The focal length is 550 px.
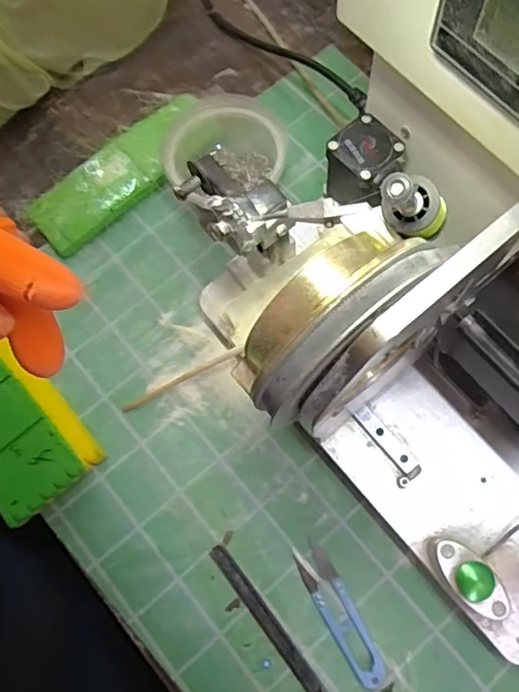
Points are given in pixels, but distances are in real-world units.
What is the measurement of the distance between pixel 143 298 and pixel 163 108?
191mm

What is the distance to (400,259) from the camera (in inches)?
9.56

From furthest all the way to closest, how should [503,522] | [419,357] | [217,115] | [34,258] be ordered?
[217,115]
[419,357]
[503,522]
[34,258]

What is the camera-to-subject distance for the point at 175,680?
382 mm

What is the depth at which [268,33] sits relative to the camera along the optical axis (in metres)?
0.561

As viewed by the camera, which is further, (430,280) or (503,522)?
(503,522)

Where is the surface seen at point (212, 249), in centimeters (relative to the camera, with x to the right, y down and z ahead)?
(-4.1, -8.4, 48.4)

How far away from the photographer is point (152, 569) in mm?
405

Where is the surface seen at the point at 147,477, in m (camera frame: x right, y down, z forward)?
(-0.086, 0.102, 0.428)

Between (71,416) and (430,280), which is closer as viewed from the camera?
(430,280)

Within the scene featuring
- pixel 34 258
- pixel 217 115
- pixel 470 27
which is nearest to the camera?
pixel 34 258

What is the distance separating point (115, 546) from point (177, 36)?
19.42 inches

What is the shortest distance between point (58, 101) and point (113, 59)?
7.0 cm

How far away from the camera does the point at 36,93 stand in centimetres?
53.0

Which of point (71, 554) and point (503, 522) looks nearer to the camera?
point (503, 522)

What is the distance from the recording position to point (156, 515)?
0.417m

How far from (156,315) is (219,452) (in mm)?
131

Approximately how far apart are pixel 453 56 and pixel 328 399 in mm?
161

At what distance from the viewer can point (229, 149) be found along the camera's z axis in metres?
0.515

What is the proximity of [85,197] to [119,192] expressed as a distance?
0.029 metres

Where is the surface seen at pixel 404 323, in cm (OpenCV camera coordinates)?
(6.0, -0.9, 22.3)

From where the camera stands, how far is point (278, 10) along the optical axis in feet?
1.894

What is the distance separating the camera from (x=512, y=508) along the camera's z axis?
1.224 feet
